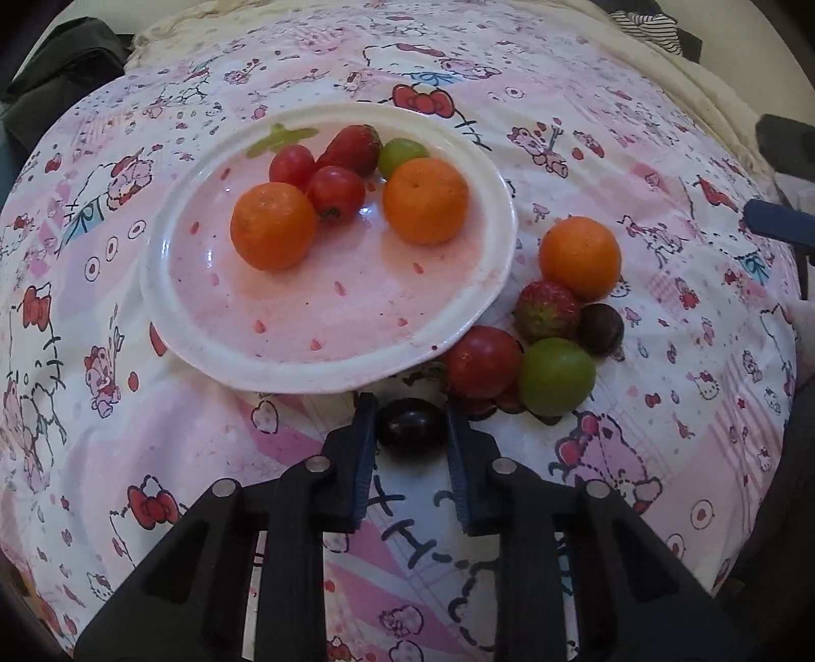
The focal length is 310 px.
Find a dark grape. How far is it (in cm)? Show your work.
Position in the image: (410, 426)
Opposite edges: (412, 397), (412, 458)
Size in pixels = 458 − 397 = 61 px
True size ≈ 2.3 cm
Distance from the camera = focal length × true size / size in pixels = 310 × 2.3 / 61 = 11.7 cm
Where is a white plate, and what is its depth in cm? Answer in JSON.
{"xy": [326, 366], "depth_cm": 10.9}
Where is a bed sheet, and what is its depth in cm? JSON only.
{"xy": [204, 459], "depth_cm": 9.6}
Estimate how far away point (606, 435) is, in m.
0.11
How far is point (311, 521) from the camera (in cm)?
6.0
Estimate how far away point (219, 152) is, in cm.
15.4
